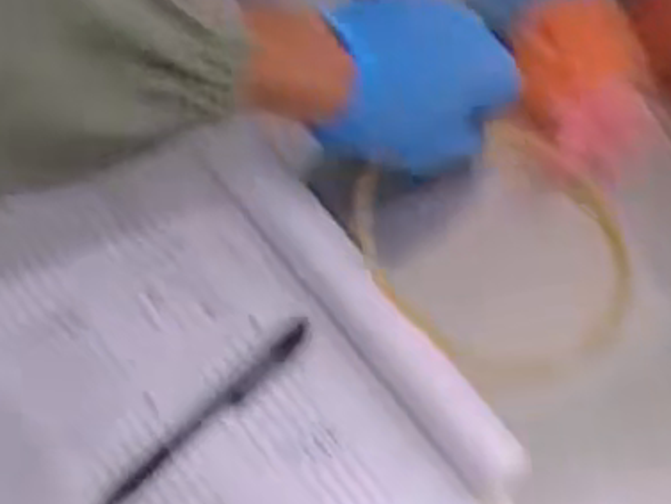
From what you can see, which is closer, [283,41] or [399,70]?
[283,41]

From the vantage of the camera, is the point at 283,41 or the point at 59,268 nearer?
the point at 283,41

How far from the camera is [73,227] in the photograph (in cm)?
57.1

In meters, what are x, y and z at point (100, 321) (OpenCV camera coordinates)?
(-0.117, 0.035, 0.562)

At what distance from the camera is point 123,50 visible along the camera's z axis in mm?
429

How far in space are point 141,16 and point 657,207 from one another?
11.97 inches

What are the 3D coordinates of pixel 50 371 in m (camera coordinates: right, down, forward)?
(-0.140, 0.059, 0.553)

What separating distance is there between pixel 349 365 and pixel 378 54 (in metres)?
0.153

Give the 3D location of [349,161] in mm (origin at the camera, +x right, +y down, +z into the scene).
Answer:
(7, -45, 569)

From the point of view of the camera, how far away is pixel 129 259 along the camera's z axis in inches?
22.45

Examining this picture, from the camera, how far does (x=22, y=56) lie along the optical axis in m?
0.405

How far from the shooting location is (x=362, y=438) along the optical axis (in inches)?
21.62

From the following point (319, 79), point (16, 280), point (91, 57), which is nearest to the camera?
point (91, 57)

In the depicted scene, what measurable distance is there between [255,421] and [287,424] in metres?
0.016

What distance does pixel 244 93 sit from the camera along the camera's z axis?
49.3cm

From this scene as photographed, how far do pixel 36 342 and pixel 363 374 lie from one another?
0.163m

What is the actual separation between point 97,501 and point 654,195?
0.323 metres

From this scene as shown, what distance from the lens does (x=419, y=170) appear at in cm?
59.1

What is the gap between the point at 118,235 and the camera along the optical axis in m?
0.572

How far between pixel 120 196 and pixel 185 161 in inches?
1.49

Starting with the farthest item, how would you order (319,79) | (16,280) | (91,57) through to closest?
(16,280) → (319,79) → (91,57)

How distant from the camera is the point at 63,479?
53.7 cm

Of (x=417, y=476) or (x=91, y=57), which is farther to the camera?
(x=417, y=476)
